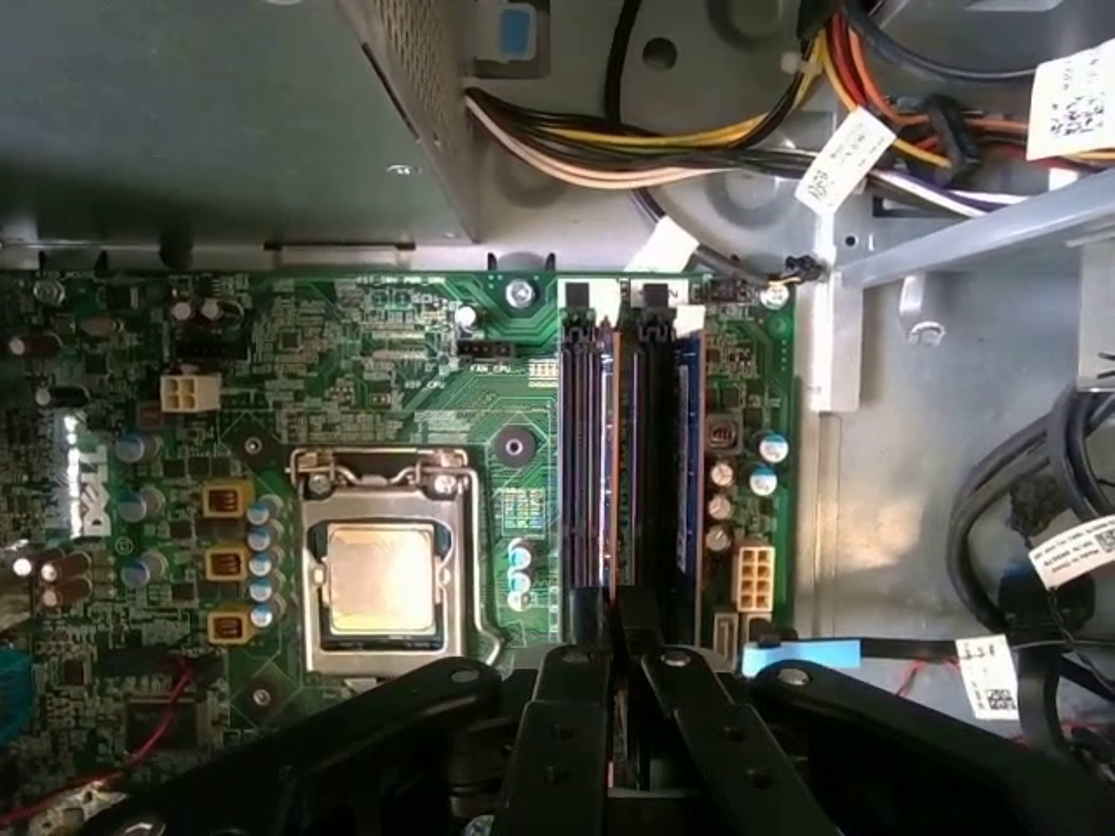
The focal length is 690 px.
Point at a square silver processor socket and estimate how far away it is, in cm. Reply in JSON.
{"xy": [380, 565], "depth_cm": 19.5}
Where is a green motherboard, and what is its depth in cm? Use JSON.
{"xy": [307, 486], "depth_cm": 19.5}
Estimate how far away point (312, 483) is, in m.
0.195
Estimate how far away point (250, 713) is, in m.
0.203
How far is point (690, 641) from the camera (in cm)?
18.2
